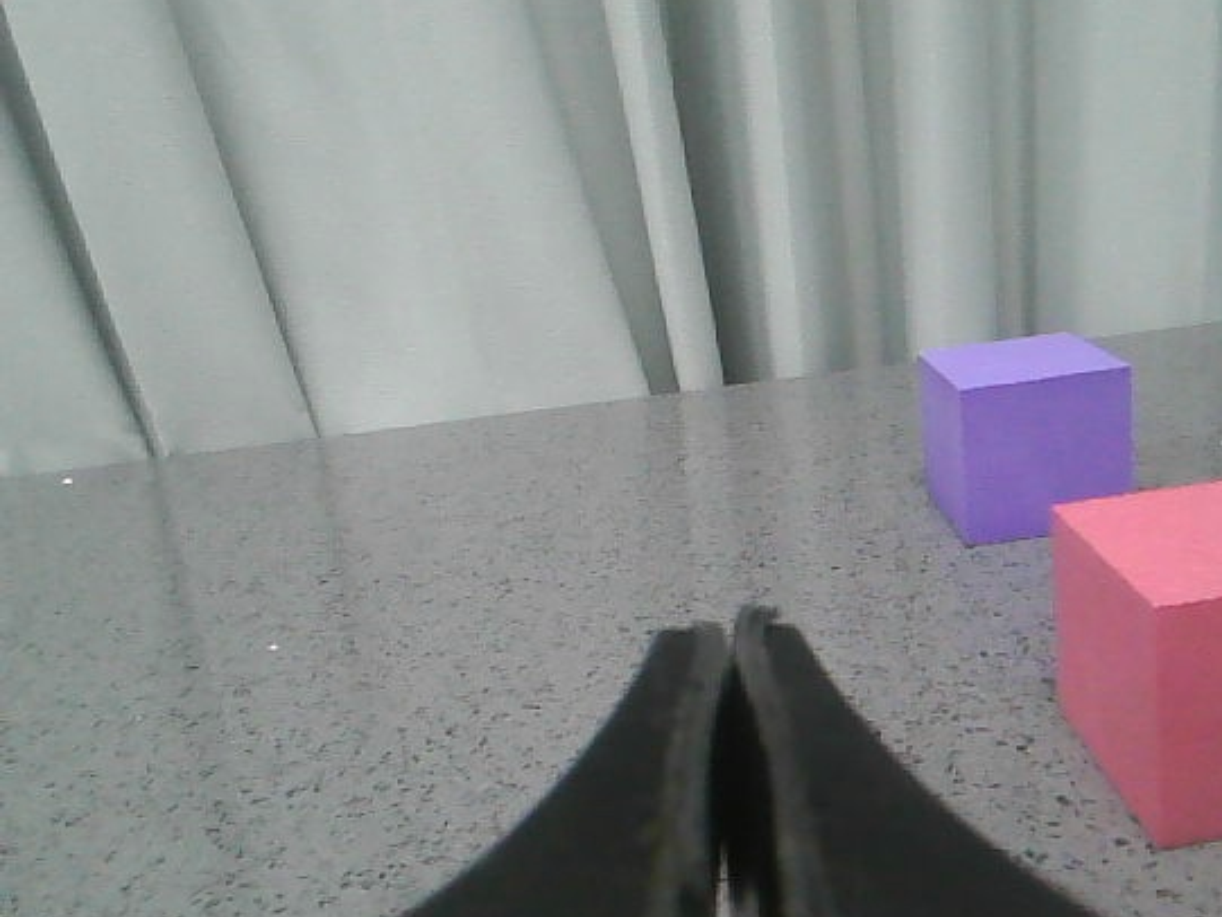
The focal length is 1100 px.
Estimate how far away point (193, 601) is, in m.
0.442
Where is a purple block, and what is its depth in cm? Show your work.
Pixel: (1026, 414)
Edges: (926, 450), (1130, 424)
Size in the image = sqrt((1130 - 926)^2 + (450 - 424)^2) = 206 px
Physical size: about 7.7 cm
Distance = focal length * physical size / size in the image = 1100 * 7.7 / 206 = 41.1 cm
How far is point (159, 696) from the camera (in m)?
0.368
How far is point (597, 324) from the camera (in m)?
0.648
